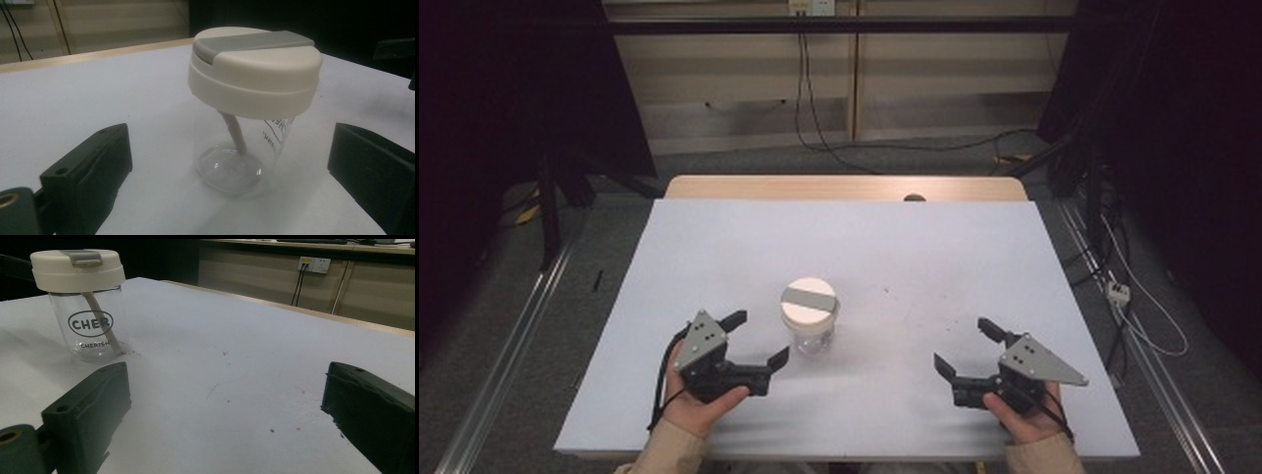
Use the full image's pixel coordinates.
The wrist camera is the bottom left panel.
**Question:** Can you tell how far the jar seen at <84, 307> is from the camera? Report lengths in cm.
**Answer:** Looks like 21.4 cm.

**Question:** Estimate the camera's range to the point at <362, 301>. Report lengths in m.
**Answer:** It's about 1.251 m away.

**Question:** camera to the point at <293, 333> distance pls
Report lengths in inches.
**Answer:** About 13.0 in.

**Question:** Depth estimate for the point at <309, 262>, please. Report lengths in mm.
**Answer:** Its depth is about 1287 mm.

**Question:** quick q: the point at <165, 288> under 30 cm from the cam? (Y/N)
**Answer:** N

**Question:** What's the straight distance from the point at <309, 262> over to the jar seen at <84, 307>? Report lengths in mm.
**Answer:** They're about 1407 mm apart.

